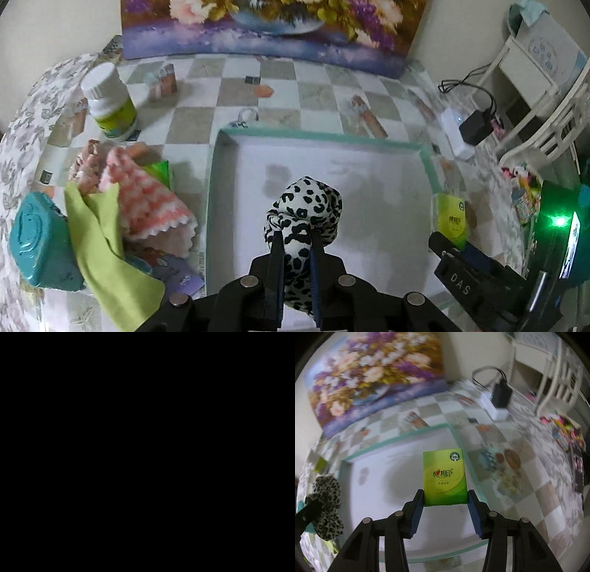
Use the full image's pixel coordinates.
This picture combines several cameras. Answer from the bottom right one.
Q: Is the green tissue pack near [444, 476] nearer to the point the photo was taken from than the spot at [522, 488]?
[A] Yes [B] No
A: A
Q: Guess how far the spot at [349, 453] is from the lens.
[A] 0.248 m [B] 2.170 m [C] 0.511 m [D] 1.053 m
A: A
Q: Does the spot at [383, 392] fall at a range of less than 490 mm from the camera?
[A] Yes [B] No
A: A
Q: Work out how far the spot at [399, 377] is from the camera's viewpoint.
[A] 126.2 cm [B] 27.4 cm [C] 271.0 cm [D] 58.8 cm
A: B
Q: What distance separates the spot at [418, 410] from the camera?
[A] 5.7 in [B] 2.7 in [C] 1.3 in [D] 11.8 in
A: D
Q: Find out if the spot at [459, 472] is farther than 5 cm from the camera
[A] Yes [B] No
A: A
